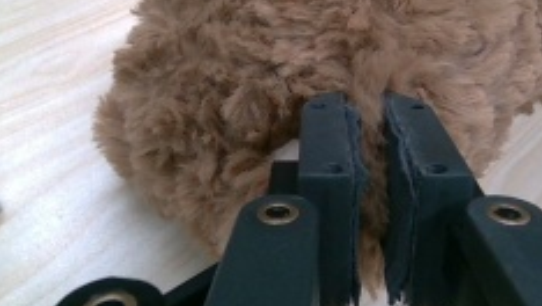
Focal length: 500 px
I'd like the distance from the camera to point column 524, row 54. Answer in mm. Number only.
122

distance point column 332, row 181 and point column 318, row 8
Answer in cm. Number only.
5

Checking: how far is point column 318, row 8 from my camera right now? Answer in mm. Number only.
109

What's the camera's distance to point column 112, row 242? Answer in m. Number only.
0.19

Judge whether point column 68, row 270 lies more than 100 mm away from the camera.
yes

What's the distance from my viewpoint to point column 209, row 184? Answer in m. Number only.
0.13

